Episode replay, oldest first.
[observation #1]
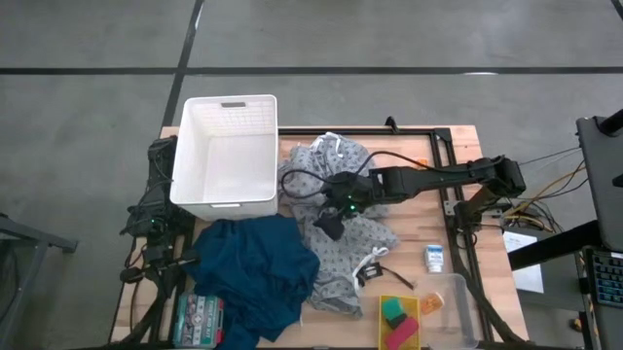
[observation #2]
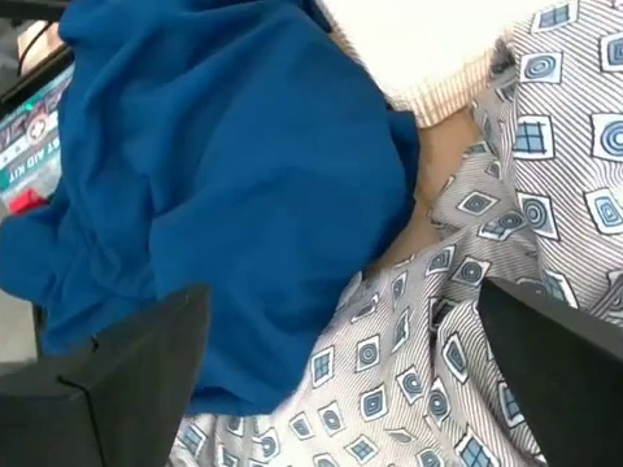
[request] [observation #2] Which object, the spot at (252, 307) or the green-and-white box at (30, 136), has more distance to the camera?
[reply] The green-and-white box at (30, 136)
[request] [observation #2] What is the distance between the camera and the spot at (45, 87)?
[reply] ~454 mm
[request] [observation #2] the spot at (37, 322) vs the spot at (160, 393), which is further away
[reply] The spot at (37, 322)
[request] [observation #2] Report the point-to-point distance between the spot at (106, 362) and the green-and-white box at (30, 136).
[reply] ~474 mm
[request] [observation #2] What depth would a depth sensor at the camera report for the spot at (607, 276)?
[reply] ~146 mm
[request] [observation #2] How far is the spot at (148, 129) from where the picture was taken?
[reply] ~281 mm
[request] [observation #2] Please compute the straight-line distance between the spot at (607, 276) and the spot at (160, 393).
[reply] ~149 mm
